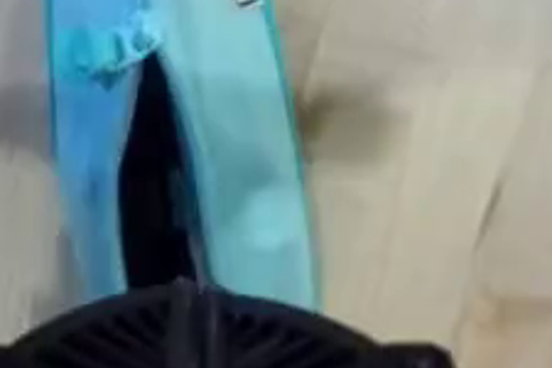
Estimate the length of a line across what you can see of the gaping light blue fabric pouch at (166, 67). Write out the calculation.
Physical span ≈ 8.1 cm
Edge pixels: (52, 83), (278, 52)
Span in pixels = √((278 - 52)² + (83 - 52)²) = 228 px
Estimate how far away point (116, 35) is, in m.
0.264
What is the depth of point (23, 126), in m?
0.362
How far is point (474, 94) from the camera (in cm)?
36.9
